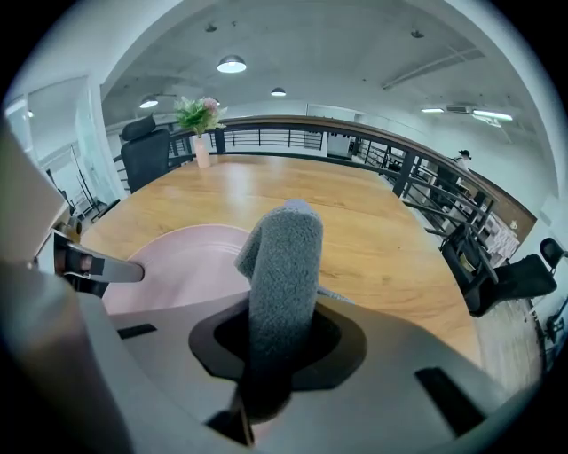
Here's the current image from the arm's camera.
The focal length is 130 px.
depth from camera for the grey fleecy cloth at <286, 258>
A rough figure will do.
68 millimeters.
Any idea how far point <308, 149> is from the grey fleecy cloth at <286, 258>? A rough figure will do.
5819 millimeters.
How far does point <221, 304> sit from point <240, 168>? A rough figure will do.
536 millimeters.
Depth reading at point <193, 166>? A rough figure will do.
564 millimeters.
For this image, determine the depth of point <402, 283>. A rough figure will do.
154 millimeters.
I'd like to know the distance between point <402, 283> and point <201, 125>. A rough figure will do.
768 millimeters.
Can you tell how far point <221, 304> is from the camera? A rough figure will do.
67 millimeters.
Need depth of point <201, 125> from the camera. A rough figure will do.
425 millimeters.
